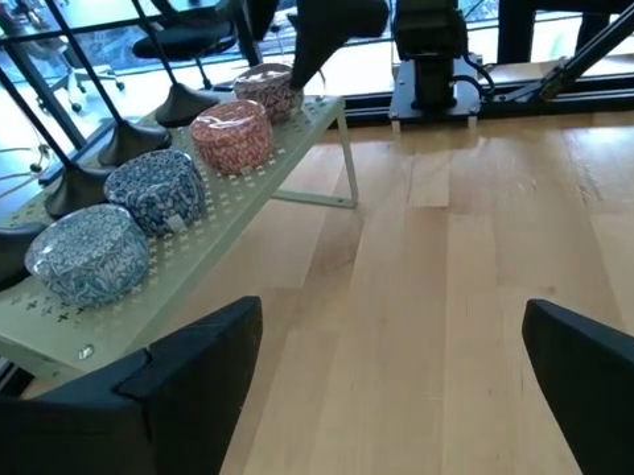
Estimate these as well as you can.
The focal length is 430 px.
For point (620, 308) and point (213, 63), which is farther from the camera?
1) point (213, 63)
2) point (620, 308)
1)
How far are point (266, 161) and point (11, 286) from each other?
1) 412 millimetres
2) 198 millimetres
2)
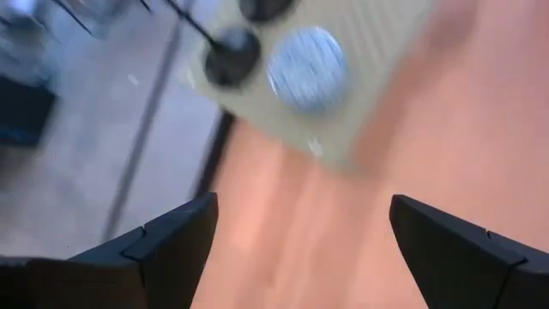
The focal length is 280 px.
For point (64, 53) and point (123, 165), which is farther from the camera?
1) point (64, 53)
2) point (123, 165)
1)
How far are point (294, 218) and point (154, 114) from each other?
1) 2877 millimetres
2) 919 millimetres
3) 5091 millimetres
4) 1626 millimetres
4)
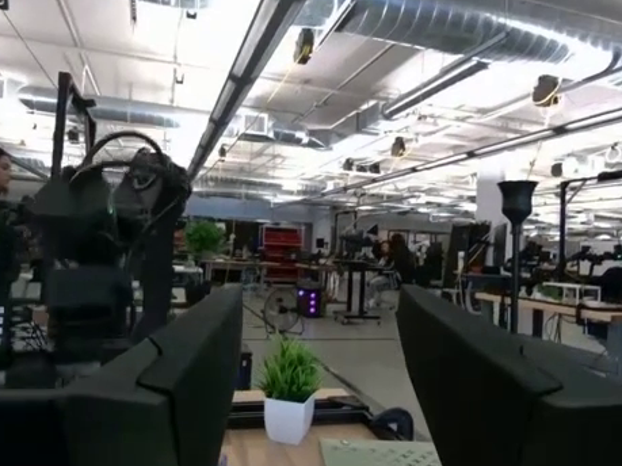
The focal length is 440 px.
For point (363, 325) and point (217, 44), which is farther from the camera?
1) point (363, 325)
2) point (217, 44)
1)
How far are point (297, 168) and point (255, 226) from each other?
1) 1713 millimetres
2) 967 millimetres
2)
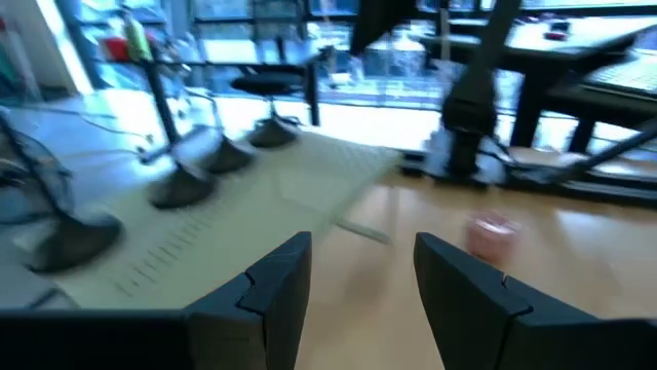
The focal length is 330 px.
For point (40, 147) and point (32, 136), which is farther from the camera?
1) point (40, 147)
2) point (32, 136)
2)
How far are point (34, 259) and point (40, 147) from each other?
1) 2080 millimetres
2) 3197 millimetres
1)
